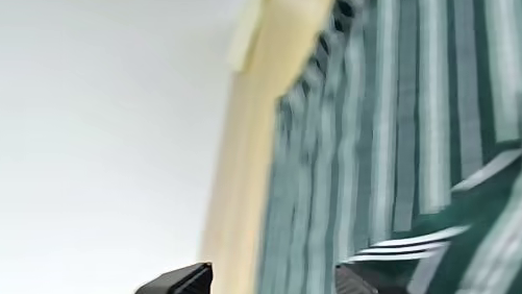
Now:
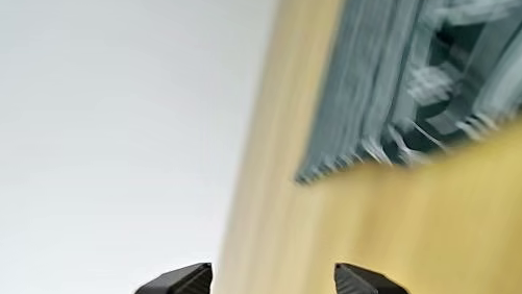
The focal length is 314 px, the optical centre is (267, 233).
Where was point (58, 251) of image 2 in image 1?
out of view
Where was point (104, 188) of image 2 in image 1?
[29, 276]
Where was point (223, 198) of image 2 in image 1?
hidden
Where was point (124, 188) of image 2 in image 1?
[52, 274]
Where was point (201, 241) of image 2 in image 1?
out of view
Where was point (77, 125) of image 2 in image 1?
[2, 211]
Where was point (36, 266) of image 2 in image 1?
out of view
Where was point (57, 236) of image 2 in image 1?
out of view
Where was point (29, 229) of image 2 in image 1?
out of view
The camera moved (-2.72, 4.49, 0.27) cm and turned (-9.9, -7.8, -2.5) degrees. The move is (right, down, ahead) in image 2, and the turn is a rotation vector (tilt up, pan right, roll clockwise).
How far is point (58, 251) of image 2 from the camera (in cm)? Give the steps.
Same point in image 1: out of view, so can't triangulate
Depth ≈ 59.0 cm
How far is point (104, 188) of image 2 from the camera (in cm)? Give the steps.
Same point in image 1: (29, 276)
Lens distortion: small
With the camera's turn undone = (29, 276) rotated by (9.9, 7.8, 2.5) degrees = (91, 211)
Disparity in y = 211 − 188 = 23 px
Pixels from centre = 211 − 233 = -22 px
Depth = (focal length × move down − pixels from centre × move ahead) ÷ disparity = (314 × 4.49 − (-22) × 0.27) ÷ 23 = (1409.86 − (-5.94)) ÷ 23 = 1415.8 ÷ 23 = 61.6 cm
